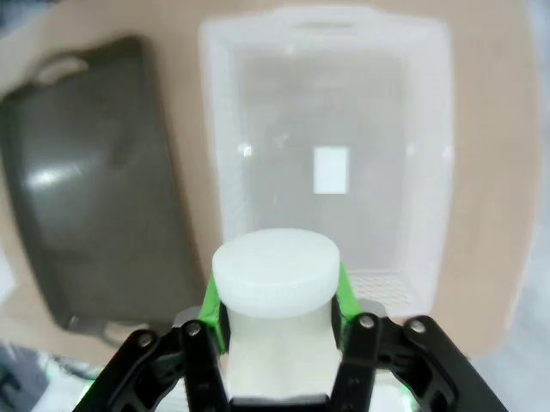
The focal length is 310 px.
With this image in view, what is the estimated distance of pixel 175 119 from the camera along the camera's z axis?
1.053 feet

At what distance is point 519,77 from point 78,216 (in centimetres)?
60.7

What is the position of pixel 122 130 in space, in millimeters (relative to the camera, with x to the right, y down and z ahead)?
(-177, -95, 322)

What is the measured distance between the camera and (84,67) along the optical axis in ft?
0.965

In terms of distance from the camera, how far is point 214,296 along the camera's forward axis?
127mm

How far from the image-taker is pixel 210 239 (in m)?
0.364

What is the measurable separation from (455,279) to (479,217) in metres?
0.090

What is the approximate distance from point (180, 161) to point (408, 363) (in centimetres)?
30.7

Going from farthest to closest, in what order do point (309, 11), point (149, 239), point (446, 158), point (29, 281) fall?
point (29, 281) > point (149, 239) > point (446, 158) > point (309, 11)

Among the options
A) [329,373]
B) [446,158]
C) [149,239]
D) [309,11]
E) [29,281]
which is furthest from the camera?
[29,281]

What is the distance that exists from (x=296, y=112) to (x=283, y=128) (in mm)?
21

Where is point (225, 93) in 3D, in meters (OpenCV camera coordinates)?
(-0.053, -0.126, 0.311)

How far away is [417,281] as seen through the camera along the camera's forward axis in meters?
0.369

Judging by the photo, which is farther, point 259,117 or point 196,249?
point 196,249

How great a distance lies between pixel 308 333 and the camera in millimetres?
118

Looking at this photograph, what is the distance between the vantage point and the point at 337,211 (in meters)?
0.346

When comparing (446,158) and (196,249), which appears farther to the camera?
(196,249)

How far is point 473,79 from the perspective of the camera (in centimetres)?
29.0

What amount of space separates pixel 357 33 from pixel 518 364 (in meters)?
1.336

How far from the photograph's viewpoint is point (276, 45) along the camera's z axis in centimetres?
29.2

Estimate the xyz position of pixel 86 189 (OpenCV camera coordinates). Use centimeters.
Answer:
(-24.1, -3.0, 34.6)

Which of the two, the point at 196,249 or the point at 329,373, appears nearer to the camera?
the point at 329,373

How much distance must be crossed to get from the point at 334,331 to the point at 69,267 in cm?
42.1
